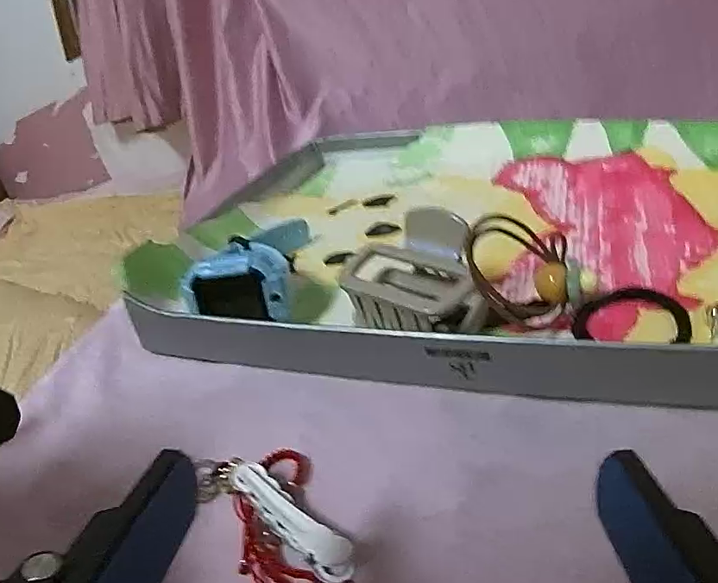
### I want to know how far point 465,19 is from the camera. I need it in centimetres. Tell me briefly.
The range from the camera to point 465,19 is 86.9 cm.

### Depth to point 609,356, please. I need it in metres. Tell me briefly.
In this image, the depth of point 609,356 is roughly 0.167 m.

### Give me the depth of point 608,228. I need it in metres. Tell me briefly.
Point 608,228 lies at roughly 0.295 m from the camera.

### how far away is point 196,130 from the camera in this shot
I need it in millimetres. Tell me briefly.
The distance between the lens and point 196,130 is 1078 mm.

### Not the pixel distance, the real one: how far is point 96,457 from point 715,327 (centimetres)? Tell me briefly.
Measured point to point, point 96,457 and point 715,327 are 28.8 cm apart.

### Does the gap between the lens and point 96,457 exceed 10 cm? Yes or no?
Yes.

